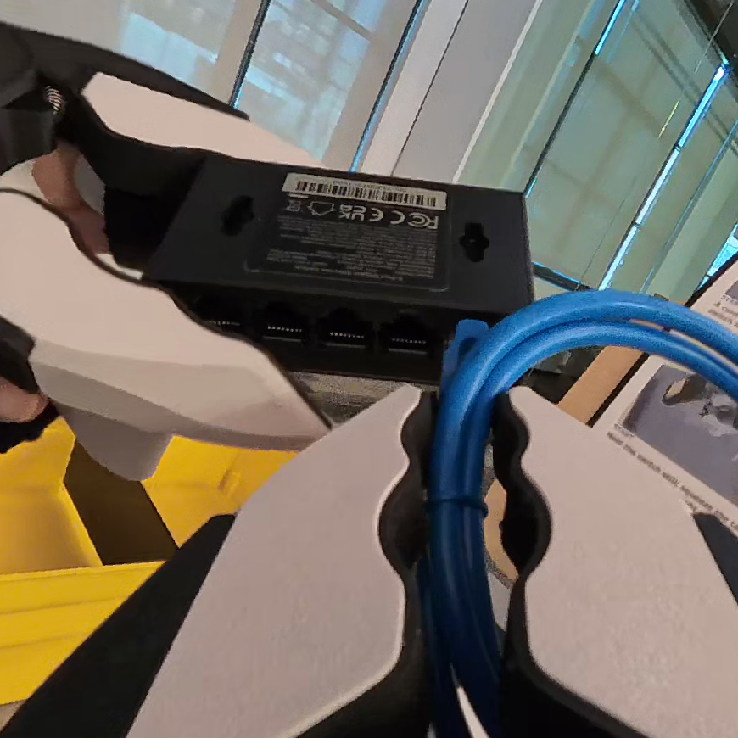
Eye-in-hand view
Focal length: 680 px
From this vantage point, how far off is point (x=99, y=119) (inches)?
7.4 inches

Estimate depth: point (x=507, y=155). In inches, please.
144.6 inches

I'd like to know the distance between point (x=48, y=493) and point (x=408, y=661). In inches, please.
21.1 inches

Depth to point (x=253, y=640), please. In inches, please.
3.0 inches

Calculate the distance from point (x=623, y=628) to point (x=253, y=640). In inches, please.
1.6 inches

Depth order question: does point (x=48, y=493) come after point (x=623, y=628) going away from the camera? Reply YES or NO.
YES

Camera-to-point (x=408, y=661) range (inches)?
2.8 inches

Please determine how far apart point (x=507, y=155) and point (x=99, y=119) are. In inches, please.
147.1 inches

